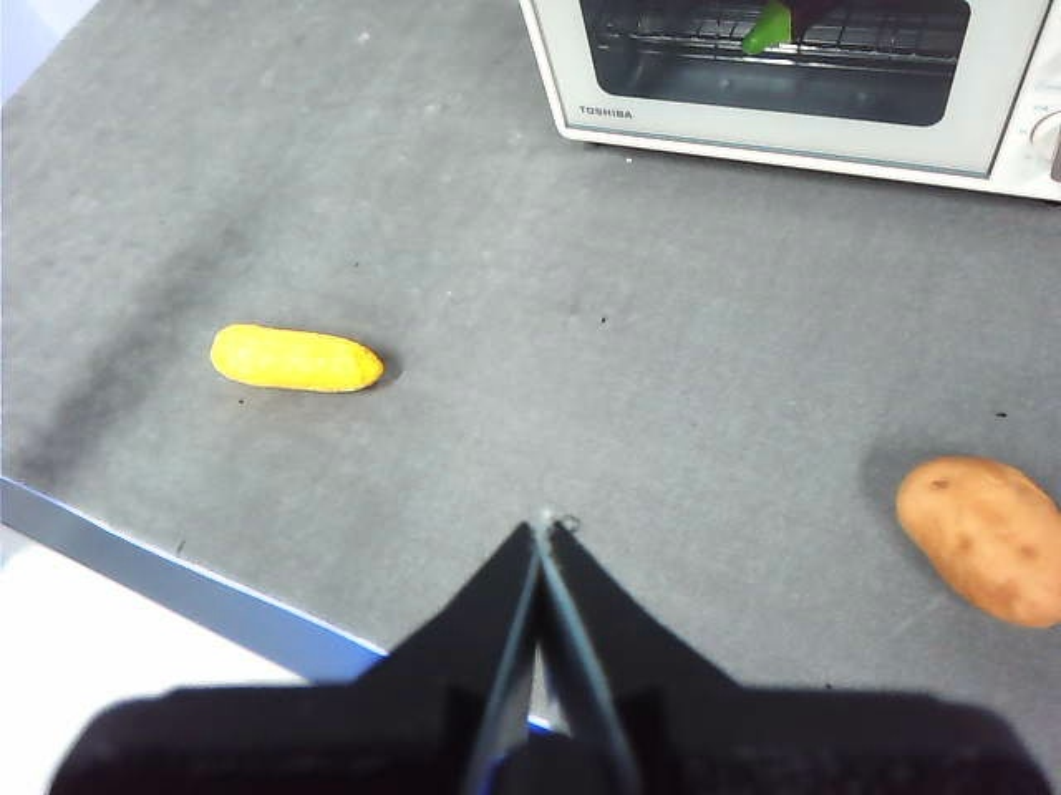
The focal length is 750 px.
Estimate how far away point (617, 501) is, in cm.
46.3
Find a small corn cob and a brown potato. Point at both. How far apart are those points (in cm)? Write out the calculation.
Small corn cob: pixel (295, 358), depth ≈ 52.4 cm
Brown potato: pixel (982, 537), depth ≈ 35.5 cm
Gap in the image plane ≈ 39.2 cm
Depth gap = 52.4 − 35.5 = 16.9 cm
Distance = √(gap in the image plane² + depth gap²) = √(39.2² + 16.9²) = 42.7 cm
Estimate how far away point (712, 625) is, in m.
0.417
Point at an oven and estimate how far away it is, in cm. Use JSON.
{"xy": [796, 75], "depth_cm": 46.6}
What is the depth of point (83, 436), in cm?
58.7
